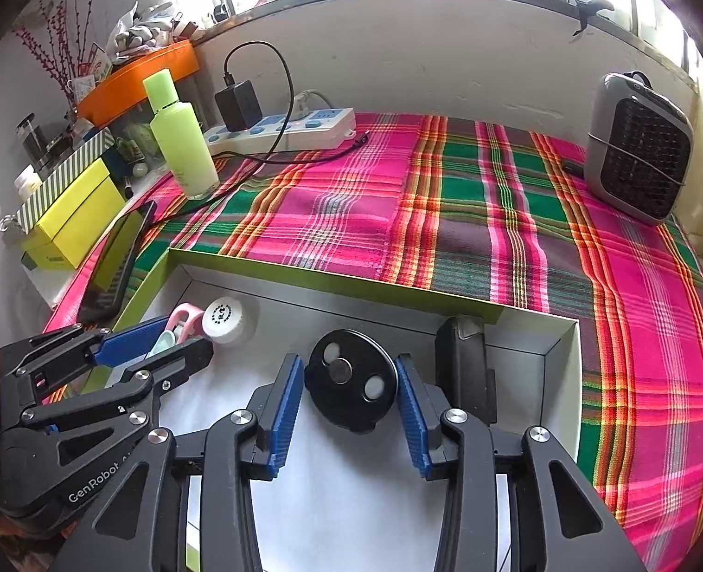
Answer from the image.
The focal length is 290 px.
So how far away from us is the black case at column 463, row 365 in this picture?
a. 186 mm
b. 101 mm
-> b
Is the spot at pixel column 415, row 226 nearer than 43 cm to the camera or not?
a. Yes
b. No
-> a
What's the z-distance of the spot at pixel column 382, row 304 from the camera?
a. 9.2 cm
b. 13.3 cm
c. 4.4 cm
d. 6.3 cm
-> b
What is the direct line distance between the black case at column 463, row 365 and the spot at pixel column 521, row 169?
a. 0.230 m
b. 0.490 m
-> a
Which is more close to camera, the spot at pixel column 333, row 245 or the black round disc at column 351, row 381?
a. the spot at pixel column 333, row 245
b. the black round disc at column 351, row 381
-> b
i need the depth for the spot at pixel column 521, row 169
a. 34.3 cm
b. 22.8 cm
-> b
